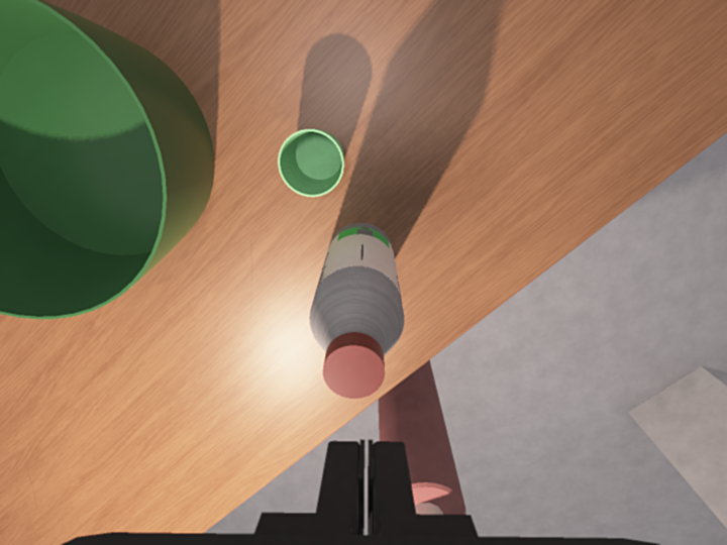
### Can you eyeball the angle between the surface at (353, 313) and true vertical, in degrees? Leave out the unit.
24

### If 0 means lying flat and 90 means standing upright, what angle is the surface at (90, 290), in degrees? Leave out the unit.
86

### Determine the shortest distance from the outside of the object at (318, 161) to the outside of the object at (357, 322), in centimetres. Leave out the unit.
3.9

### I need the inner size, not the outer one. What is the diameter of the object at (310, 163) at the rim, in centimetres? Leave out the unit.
4.3

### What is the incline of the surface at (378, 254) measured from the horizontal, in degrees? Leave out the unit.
90

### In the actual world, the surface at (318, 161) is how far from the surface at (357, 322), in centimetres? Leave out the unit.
16.8

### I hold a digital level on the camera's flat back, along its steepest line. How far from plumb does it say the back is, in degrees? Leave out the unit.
69

